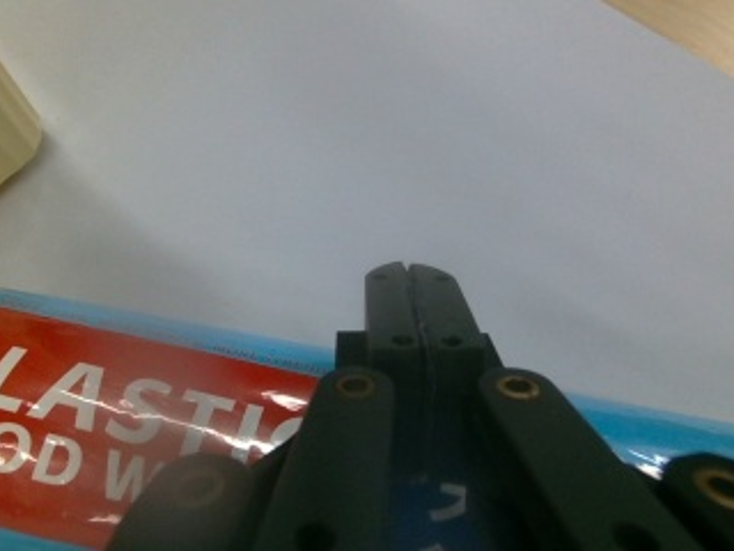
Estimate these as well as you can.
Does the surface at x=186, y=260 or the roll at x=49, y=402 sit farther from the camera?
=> the surface at x=186, y=260
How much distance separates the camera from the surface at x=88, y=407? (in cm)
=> 9.4 cm
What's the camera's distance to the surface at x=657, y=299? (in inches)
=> 6.7 in
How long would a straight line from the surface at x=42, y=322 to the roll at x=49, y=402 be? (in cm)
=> 2.7 cm
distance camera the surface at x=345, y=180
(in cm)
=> 17.9 cm
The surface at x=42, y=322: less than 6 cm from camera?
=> no
